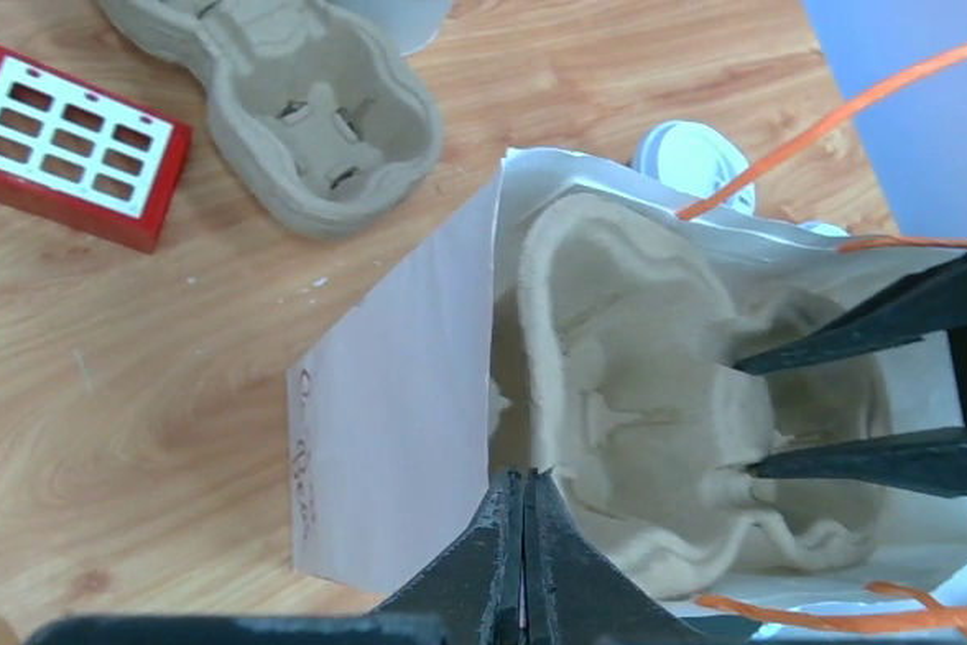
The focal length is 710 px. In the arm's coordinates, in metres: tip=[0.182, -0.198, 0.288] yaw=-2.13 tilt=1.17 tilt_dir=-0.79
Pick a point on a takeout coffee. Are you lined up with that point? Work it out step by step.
Takeout coffee: at (693, 152)
Where the gripper would land if lowered straight down: (371, 513)
Error right in the image ≈ 0.212 m
Error up in the image ≈ 0.236 m
Image right, in the arm's axes = (cos(yaw), sin(yaw)) = (cos(-2.13), sin(-2.13)) = (-0.531, -0.848)
Image up, in the arm's axes = (-sin(yaw), cos(yaw)) = (0.848, -0.531)
Move = error right * image right + error up * image up = 0.212 * (-0.531, -0.848) + 0.236 * (0.848, -0.531) = (0.088, -0.305) m
New position = tip + move = (0.182, -0.198) + (0.088, -0.305) = (0.270, -0.503) m
Distance to move = sqrt(0.088^2 + (-0.305)^2) = 0.317 m
Lined up (within 0.02 m)? 0.317 >= 0.02, so no
